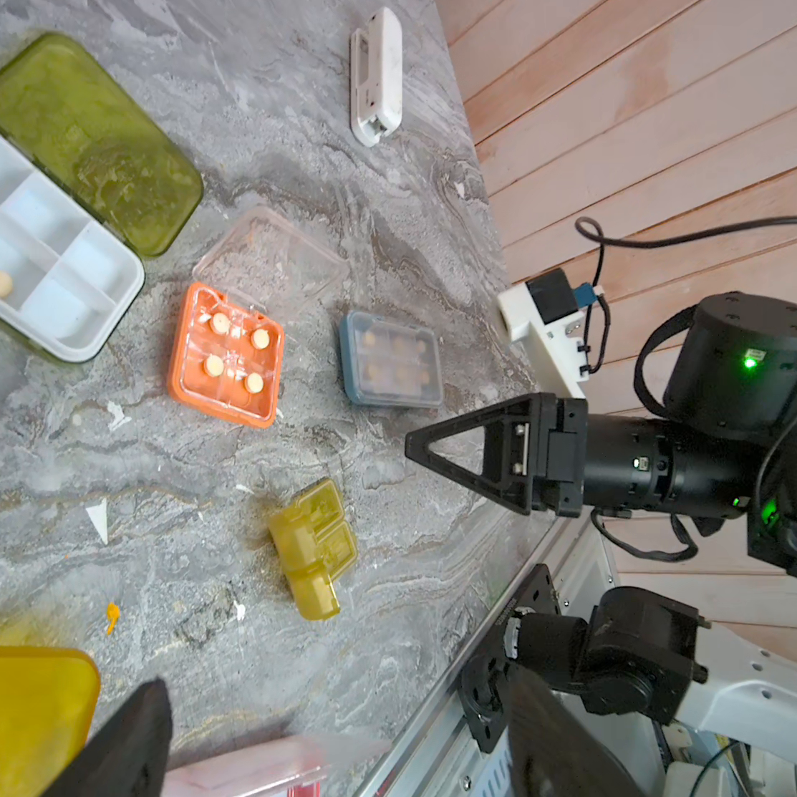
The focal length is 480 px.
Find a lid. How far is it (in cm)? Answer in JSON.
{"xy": [56, 104], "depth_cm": 24.4}
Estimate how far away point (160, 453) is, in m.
0.256
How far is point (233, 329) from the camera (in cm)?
27.9
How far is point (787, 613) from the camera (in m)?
0.597
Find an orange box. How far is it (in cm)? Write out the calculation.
Pixel: (218, 393)
Edge pixels: (217, 416), (239, 305)
Span in pixels = √((239 - 217)² + (416 - 305)²) = 113 px
Actual span ≈ 6.4 cm
Depth = focal length × actual span / span in pixels = 480 × 6.4 / 113 = 27.2 cm
